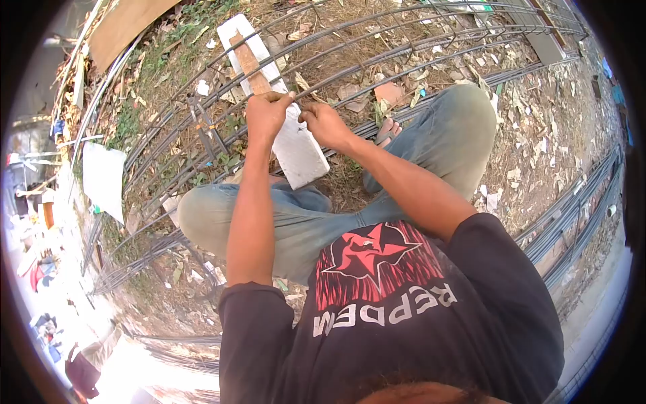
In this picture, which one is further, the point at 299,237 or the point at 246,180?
the point at 299,237

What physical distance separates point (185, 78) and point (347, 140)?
773 mm

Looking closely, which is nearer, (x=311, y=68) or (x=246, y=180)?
(x=246, y=180)

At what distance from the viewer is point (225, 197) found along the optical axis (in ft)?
1.176

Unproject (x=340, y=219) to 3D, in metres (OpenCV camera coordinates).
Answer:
(0.038, 0.041, 0.423)

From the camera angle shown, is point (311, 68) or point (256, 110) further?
point (311, 68)

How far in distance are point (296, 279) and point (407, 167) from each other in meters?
0.327

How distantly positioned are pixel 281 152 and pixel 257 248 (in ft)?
0.885

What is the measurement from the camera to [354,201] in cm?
72.0

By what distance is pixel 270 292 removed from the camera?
0.282 metres

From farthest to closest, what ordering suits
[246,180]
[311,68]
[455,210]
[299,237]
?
[311,68]
[299,237]
[246,180]
[455,210]

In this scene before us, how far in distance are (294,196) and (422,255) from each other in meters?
0.381

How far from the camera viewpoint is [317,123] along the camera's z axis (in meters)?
0.362

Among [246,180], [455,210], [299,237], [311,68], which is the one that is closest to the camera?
[455,210]

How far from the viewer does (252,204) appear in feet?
1.020

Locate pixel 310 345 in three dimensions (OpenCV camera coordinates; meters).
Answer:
(-0.012, 0.156, 0.181)

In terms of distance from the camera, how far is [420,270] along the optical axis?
8.85 inches

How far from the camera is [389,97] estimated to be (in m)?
0.633

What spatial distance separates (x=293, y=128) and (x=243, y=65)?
21.2 cm

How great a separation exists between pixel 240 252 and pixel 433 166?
1.154 feet

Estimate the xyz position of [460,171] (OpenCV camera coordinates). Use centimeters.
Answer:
(23.2, -4.6, 28.8)

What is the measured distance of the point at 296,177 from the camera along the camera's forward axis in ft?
1.681

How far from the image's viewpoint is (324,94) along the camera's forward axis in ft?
2.123
